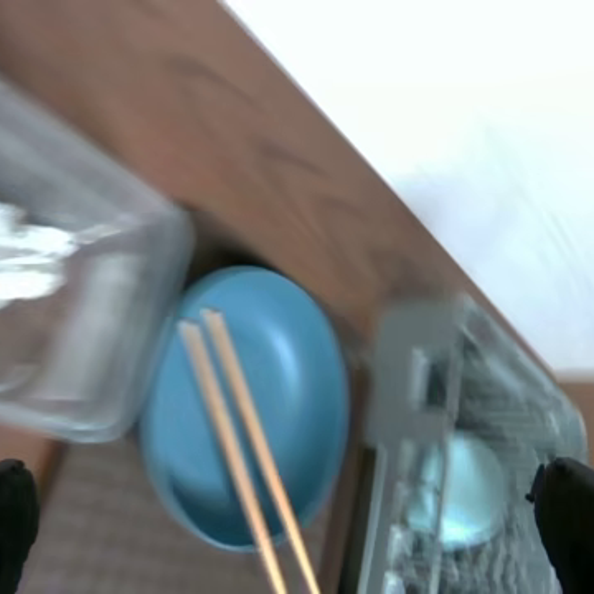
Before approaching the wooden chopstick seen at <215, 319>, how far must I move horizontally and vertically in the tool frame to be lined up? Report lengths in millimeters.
53 millimeters to the left, then 127 millimeters down
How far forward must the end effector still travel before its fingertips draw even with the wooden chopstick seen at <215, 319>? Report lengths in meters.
0.298 meters
